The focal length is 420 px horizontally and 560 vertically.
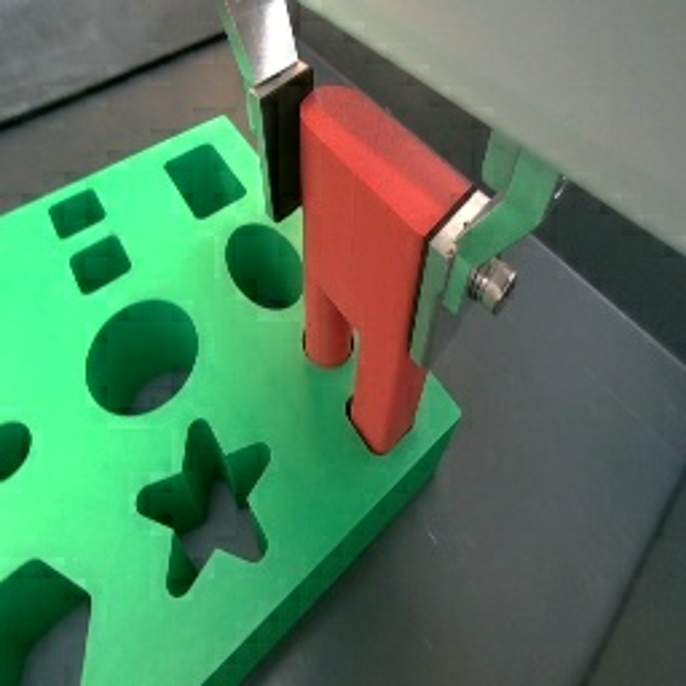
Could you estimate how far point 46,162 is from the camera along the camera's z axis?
13.40 inches

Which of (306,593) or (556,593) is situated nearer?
(306,593)

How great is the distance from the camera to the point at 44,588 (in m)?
0.17

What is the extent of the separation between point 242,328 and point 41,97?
29.8 cm

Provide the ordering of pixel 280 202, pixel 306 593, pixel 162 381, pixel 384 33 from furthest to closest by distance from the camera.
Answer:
pixel 162 381 → pixel 306 593 → pixel 280 202 → pixel 384 33

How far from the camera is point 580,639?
204 millimetres

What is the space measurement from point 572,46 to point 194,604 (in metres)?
0.17

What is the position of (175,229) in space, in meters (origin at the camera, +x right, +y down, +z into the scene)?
(-0.094, -0.050, 0.245)

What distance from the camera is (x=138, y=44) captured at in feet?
1.31

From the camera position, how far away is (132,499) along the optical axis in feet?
0.56

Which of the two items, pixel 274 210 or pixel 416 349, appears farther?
pixel 274 210

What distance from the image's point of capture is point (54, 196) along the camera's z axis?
25.2 cm

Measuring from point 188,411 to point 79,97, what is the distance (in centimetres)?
31.8

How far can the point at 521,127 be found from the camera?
0.07 m

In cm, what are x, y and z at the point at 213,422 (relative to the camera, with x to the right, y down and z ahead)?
(-5.6, 2.7, 19.1)

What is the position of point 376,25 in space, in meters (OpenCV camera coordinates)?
(0.008, -0.049, 0.085)

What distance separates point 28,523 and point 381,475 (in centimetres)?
14.5

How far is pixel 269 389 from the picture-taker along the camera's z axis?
20.1cm

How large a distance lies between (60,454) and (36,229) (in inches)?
4.59

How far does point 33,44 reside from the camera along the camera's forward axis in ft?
1.18

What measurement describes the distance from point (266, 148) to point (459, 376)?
0.589ft

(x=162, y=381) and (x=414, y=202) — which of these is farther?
(x=162, y=381)

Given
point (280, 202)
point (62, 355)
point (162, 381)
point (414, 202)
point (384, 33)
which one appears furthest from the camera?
point (162, 381)
